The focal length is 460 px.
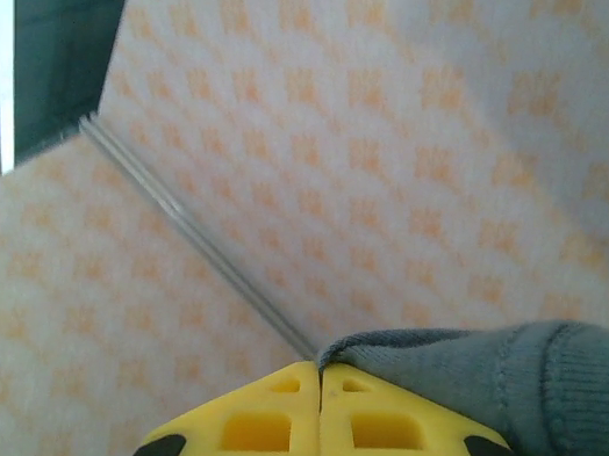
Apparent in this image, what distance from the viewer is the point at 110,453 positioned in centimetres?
70.5

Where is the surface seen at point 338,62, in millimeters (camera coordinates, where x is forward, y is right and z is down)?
(536, 41, -199)

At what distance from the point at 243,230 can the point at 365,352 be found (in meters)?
0.77

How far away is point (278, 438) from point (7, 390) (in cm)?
75.1

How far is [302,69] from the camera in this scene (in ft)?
1.87

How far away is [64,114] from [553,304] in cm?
374.4

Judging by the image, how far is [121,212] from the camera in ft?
2.80

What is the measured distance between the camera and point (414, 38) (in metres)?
0.47

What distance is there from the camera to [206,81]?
678mm

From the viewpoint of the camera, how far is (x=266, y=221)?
2.603ft

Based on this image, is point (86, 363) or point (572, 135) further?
point (86, 363)

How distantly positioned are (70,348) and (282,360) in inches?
14.88

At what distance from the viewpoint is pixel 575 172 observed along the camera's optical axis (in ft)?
1.50

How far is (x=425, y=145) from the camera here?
1.760 ft

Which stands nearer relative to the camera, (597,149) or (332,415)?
(332,415)

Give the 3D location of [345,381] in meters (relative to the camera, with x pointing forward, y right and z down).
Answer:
(0.083, 0.008, 0.028)

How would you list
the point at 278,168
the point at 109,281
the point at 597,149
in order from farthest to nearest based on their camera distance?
the point at 109,281 → the point at 278,168 → the point at 597,149
